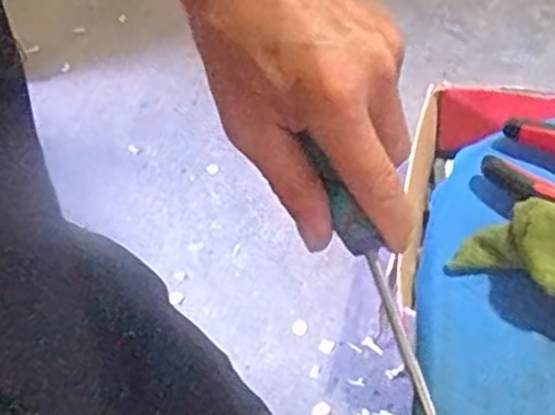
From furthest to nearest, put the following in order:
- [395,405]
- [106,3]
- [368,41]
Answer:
1. [106,3]
2. [395,405]
3. [368,41]

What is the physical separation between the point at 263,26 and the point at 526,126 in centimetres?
20.9

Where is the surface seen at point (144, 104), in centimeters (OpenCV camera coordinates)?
(-23.6, -18.5, 138.7)

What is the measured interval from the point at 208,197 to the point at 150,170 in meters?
0.110

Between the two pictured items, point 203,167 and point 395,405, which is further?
point 203,167

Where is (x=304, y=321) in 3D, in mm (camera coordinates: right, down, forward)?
(39, 166, 1108)

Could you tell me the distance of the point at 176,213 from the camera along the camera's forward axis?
4.109 feet

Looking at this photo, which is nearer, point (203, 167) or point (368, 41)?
point (368, 41)

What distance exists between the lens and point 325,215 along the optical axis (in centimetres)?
33.9

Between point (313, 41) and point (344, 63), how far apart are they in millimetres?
16

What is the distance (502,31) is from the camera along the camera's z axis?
1.390m

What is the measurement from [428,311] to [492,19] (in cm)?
112.0

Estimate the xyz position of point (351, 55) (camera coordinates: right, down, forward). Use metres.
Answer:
(0.030, -0.062, 0.310)

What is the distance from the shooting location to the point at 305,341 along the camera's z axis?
1097mm

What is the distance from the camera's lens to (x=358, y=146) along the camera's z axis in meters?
0.311

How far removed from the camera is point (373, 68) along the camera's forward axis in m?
0.313

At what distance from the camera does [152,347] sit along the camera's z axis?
1.491ft

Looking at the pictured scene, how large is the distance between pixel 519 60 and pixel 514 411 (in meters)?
1.083

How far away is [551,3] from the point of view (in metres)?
1.442

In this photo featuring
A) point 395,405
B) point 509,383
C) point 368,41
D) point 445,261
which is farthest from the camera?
point 395,405

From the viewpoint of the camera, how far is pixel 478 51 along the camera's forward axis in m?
1.384

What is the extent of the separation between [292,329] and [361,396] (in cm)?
14.1

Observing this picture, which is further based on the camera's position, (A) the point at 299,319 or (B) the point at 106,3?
(B) the point at 106,3
